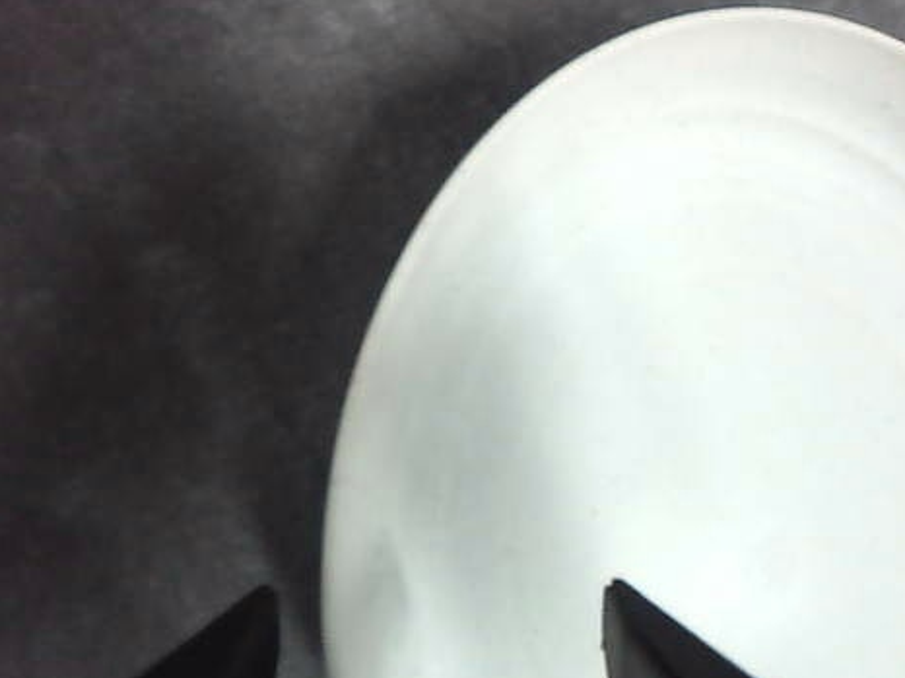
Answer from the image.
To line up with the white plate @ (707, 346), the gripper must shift right.
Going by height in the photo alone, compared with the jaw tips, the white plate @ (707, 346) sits higher.
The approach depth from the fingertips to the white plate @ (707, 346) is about 8.0 cm.
